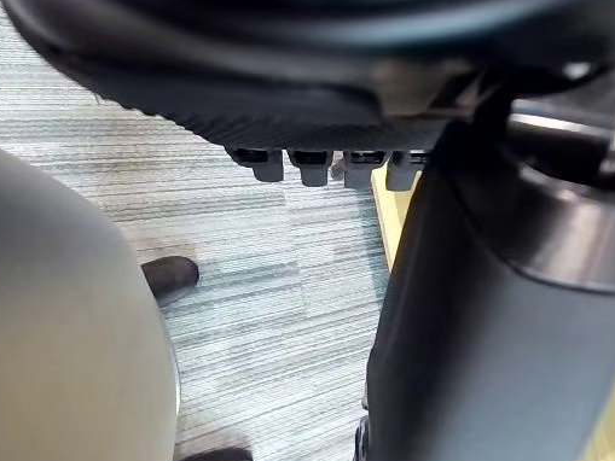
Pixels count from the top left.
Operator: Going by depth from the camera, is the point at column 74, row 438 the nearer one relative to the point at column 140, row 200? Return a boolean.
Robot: true
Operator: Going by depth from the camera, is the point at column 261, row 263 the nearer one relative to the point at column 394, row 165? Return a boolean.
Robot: false
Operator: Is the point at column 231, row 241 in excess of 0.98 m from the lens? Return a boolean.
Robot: false
